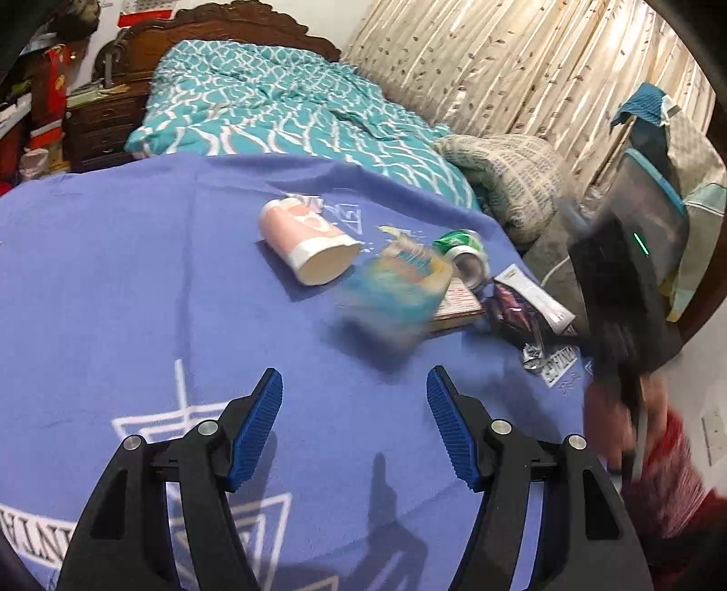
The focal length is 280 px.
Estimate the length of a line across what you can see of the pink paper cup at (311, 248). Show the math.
True size ≈ 9.8 cm
Endpoints: (261, 210), (343, 272)
Size in pixels = √((343 − 261)² + (272 − 210)²) = 103 px
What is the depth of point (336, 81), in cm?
137.2
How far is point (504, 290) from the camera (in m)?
0.31
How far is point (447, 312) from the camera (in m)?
0.26
